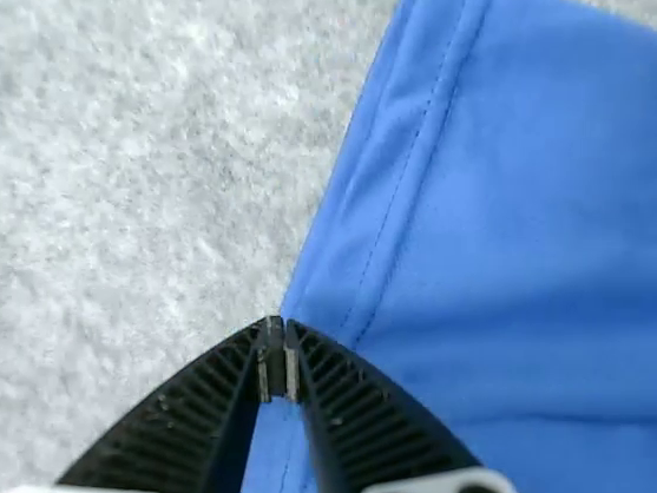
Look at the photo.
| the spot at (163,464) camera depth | 0.082 m |
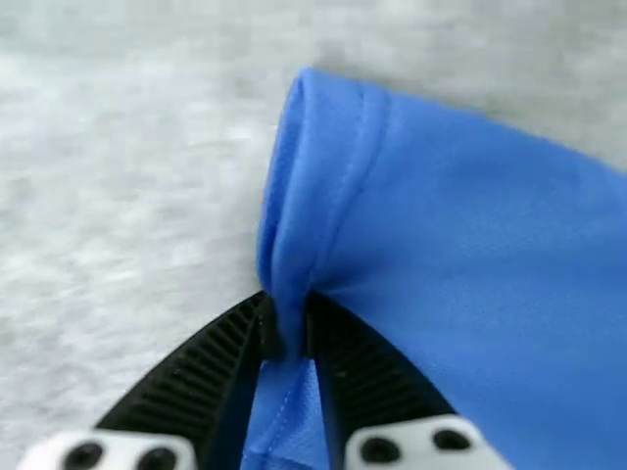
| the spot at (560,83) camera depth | 0.120 m |
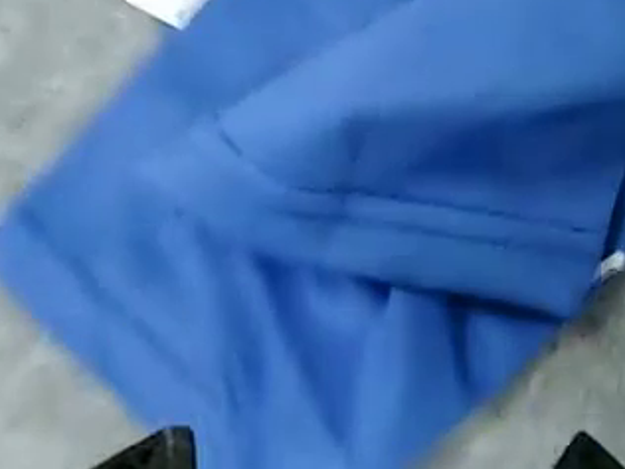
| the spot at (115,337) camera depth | 0.209 m |
